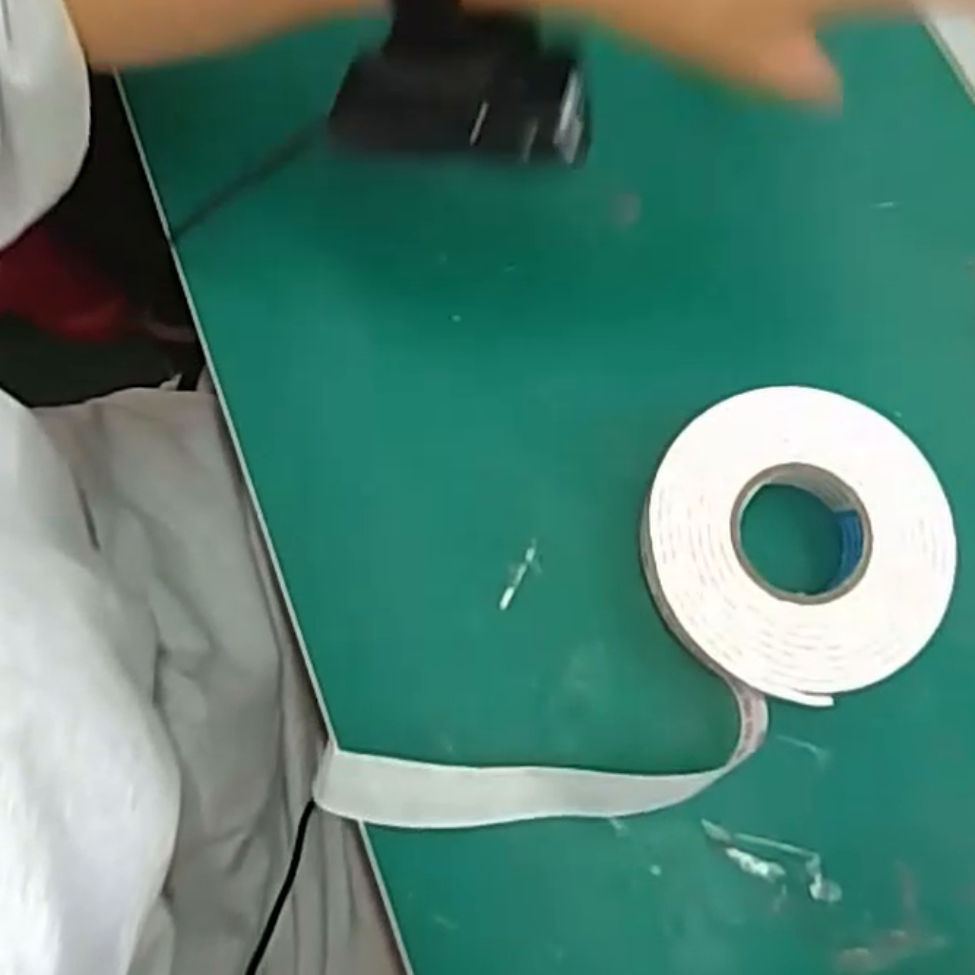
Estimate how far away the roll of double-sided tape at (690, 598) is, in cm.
29.8
